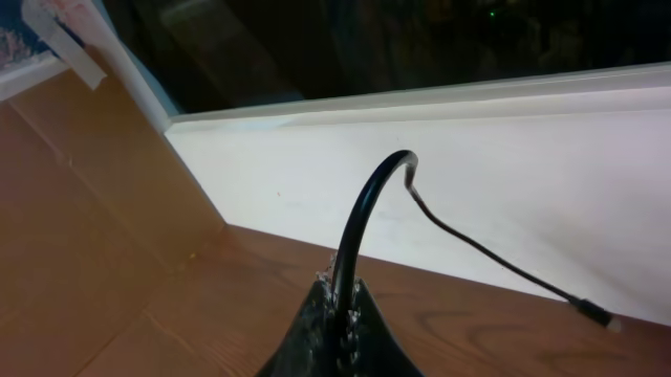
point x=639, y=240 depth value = 16.8 inches
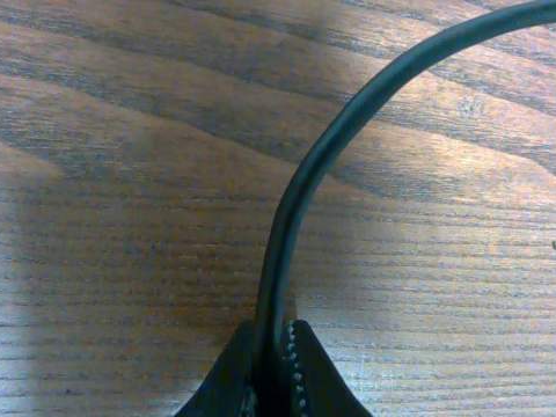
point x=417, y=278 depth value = 4.3 inches
